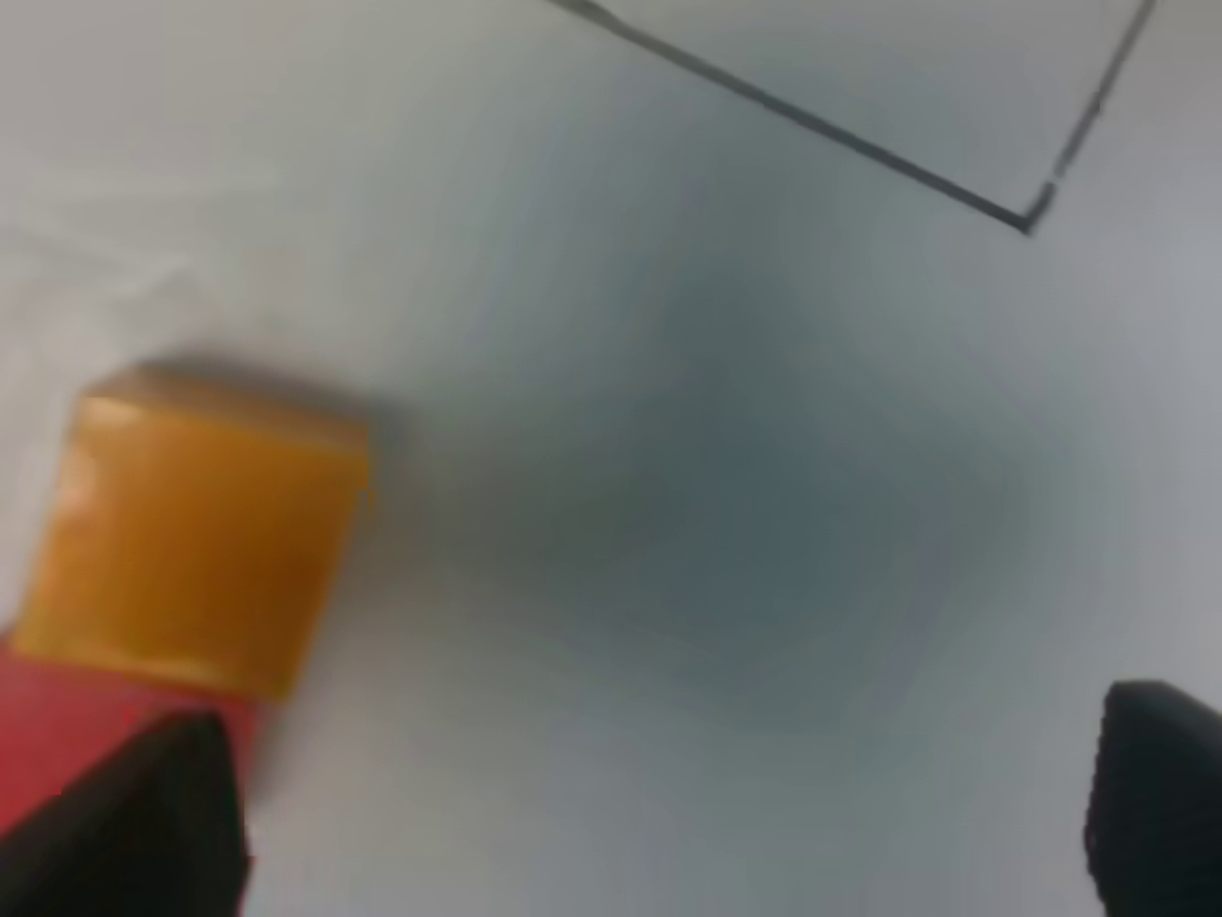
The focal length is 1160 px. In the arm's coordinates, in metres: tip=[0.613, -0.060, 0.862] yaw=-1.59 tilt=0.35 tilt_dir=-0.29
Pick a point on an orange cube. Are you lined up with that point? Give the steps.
Orange cube: pixel (201, 545)
Going straight down, the gripper lands at: (557, 589)
Offset right in the picture ≈ -0.055 m
Offset up in the picture ≈ 0.014 m
Picture right, in the arm's axes = (cos(yaw), sin(yaw)) = (cos(-1.59), sin(-1.59)) = (-0.019, -1.000)
Picture up, in the arm's axes = (-sin(yaw), cos(yaw)) = (1.000, -0.019)
Move = offset right · picture right + offset up · picture up = -0.055 · (-0.019, -1.000) + 0.014 · (1.000, -0.019) = (0.015, 0.055) m
Goal = tip + move = (0.613, -0.060) + (0.015, 0.055) = (0.628, -0.005) m
Length of the move = √(0.015² + 0.055²) = 0.057 m
Lined up (within 0.02 m)? 0.057 ≥ 0.02, so no
